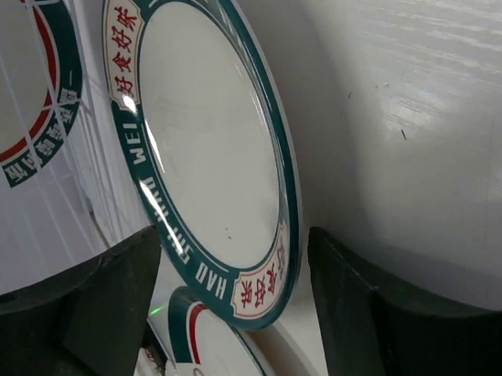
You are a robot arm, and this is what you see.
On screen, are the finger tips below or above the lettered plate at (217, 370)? Above
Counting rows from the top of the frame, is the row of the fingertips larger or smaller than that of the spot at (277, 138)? Larger
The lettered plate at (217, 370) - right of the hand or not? Nope
